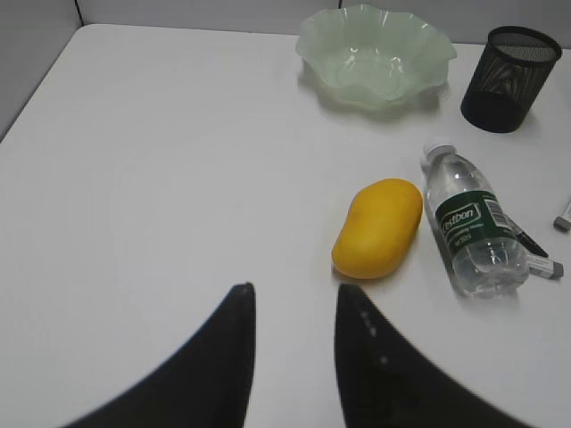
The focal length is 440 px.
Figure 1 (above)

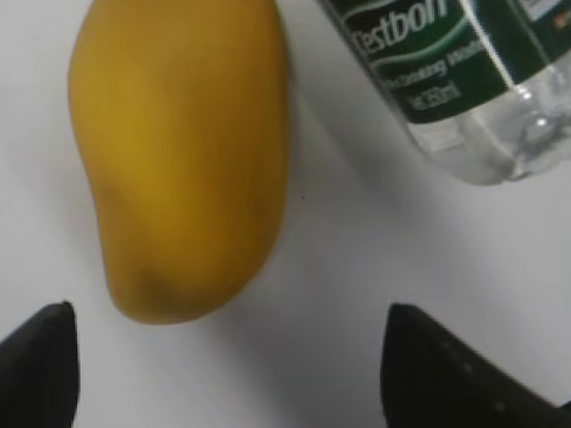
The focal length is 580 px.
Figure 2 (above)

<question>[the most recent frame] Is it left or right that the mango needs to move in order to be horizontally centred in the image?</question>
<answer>right</answer>
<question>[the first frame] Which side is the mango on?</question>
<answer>right</answer>
